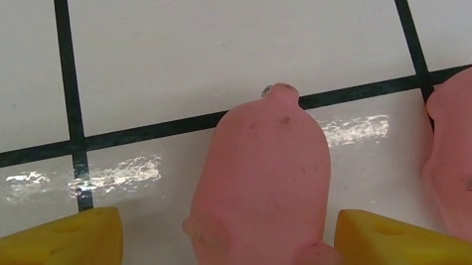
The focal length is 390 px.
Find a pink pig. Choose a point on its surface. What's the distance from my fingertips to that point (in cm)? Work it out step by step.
Where the fingertips would meet: pixel (228, 227), depth ~ 9.4 cm
Pink pig: pixel (254, 225), depth ~ 8.1 cm
Ahead = object depth - fingertip depth = 8.1 - 9.4 = -1.3 cm
Right of the fingertips ~ 0.5 cm
Down from the fingertips ~ -0.5 cm
Straight-line distance = sqrt(ahead**2 + right**2 + down**2) = sqrt((-1.3)**2 + 0.5**2 + (-0.5)**2) = 1.5 cm
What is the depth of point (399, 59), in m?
0.115
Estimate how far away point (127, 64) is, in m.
0.111
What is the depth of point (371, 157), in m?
0.109
